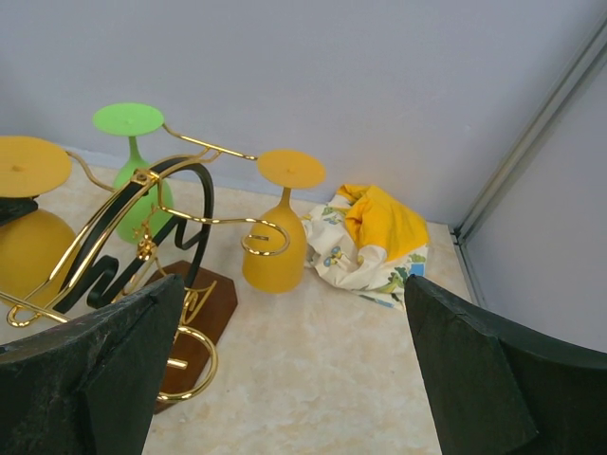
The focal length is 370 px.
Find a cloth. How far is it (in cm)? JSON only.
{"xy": [367, 241], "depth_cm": 59.7}
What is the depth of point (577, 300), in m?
0.520
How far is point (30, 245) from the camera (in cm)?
33.9
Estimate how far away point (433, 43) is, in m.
0.571
